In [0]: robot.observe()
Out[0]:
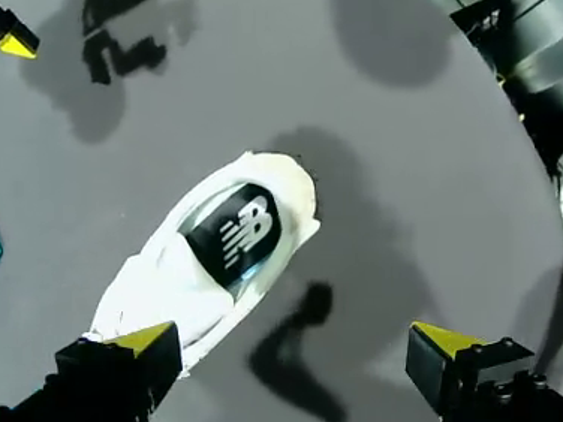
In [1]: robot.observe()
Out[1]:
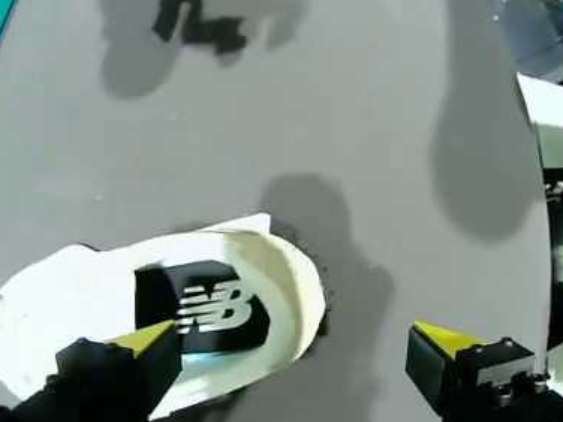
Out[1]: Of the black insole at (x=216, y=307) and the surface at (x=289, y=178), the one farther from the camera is the surface at (x=289, y=178).
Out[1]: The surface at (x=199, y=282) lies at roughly 19.0 centimetres from the camera.
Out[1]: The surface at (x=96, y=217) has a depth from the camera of 22.5 centimetres.
